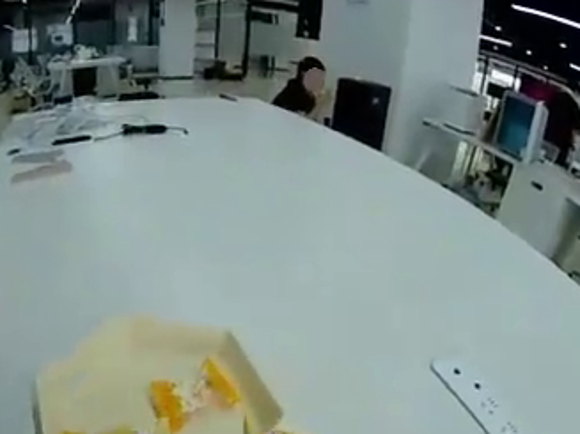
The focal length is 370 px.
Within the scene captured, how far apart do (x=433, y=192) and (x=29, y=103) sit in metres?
5.748

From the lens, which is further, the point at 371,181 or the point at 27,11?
the point at 27,11

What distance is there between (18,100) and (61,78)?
0.900 metres

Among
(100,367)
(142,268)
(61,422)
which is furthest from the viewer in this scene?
(142,268)

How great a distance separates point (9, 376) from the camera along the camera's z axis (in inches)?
10.76

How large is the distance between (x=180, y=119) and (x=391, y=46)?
2058mm

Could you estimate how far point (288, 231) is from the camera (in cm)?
64.0

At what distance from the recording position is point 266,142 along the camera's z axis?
1.135 metres

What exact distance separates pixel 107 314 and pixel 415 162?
2981 millimetres

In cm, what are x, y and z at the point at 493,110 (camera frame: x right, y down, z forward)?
(140.2, -75.0, 220.4)

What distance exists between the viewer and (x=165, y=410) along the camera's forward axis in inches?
10.90

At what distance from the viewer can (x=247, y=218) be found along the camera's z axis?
659 millimetres

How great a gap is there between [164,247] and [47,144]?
68.0 centimetres

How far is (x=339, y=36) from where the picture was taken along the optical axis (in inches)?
120.24

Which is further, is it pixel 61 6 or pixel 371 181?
pixel 61 6

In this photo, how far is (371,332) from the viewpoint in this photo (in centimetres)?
44.9

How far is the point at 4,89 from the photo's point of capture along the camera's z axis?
5022 millimetres

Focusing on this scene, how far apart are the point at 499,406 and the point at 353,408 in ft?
0.653

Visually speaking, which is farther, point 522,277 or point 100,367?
point 522,277

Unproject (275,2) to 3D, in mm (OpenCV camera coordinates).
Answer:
(-51, -3953, 6100)

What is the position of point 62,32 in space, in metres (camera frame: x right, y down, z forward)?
(-3.641, -3.411, 5.077)

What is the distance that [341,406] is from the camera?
0.339 m

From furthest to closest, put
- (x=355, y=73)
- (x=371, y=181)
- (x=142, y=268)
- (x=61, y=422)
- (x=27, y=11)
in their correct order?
1. (x=27, y=11)
2. (x=355, y=73)
3. (x=371, y=181)
4. (x=142, y=268)
5. (x=61, y=422)
